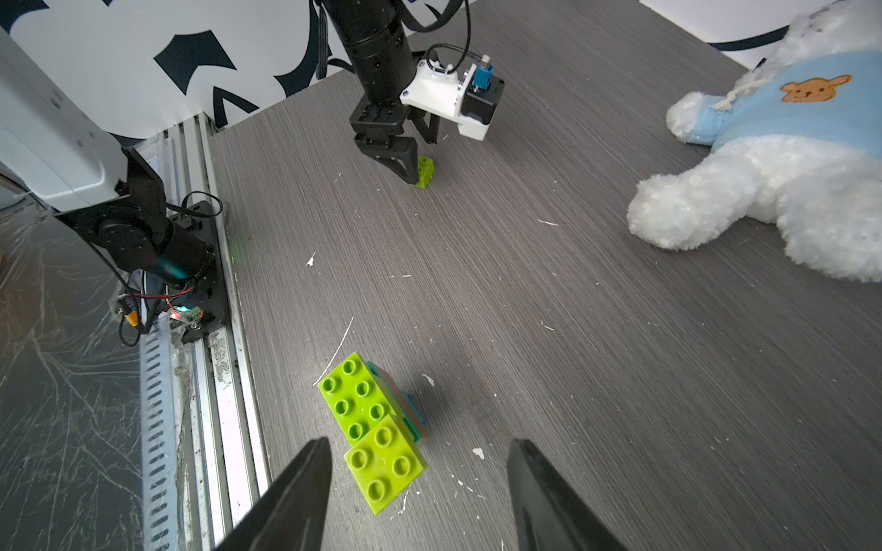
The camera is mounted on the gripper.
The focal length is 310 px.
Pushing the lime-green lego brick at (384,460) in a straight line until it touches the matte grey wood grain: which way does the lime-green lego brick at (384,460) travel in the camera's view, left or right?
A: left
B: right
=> B
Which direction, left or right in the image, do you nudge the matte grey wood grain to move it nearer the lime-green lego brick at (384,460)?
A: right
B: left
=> B
